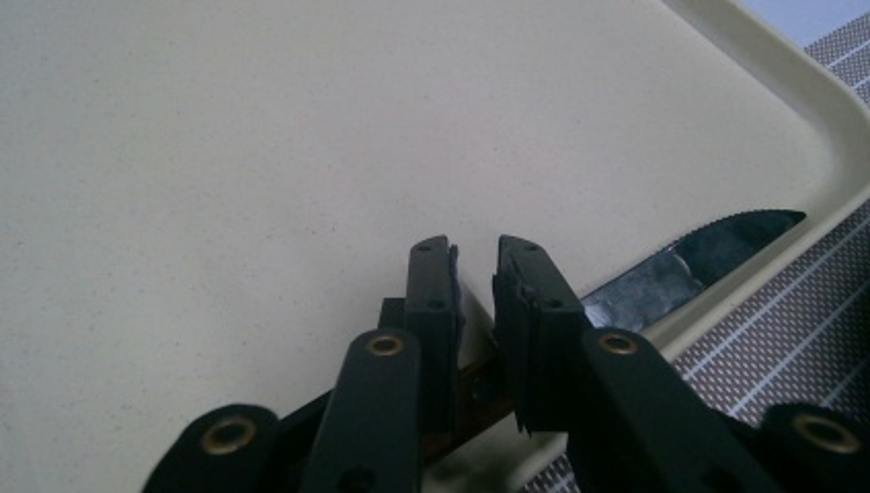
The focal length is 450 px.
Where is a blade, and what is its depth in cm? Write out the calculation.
Location: (659, 284)
Opposite edges: (681, 240), (708, 286)
Apparent span = sqrt((708 - 681)^2 + (286 - 240)^2) = 53 px
Actual span ≈ 1.4 cm
Distance from the camera = focal length * actual span / apparent span = 450 * 1.4 / 53 = 11.9 cm
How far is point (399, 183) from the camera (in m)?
0.129
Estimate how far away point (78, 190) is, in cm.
11.6
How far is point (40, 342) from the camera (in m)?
0.099
